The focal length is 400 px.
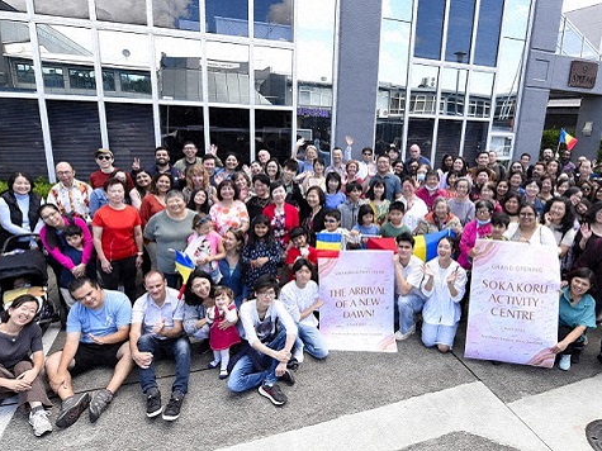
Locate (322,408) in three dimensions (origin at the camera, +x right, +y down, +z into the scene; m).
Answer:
(0.21, 1.68, 3.68)

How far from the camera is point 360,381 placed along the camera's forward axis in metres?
4.02

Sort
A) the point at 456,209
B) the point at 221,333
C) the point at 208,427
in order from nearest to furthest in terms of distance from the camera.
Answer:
the point at 208,427 → the point at 221,333 → the point at 456,209

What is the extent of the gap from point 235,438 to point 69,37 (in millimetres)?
7933

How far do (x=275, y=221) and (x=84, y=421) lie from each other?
9.04ft

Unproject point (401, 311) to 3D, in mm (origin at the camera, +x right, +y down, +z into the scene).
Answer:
(1234, 1046, 4797)

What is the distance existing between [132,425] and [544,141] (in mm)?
18759

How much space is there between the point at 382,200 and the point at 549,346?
279 centimetres

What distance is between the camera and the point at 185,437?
339 cm

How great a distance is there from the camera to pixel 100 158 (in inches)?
225

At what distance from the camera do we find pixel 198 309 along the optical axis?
425cm

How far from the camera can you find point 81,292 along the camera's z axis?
12.6 feet

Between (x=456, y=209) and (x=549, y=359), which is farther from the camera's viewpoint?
(x=456, y=209)

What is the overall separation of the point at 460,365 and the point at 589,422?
49.2 inches

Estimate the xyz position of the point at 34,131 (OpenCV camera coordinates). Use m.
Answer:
(-5.00, -1.79, 8.15)

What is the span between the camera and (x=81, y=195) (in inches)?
215

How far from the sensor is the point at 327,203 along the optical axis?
5.61 m

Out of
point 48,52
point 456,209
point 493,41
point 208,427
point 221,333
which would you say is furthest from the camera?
point 493,41

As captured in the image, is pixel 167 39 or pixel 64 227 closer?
pixel 64 227

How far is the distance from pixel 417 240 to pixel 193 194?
302 centimetres

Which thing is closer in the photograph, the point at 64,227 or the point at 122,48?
the point at 64,227

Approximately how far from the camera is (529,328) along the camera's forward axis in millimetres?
4057

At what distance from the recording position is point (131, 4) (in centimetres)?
817
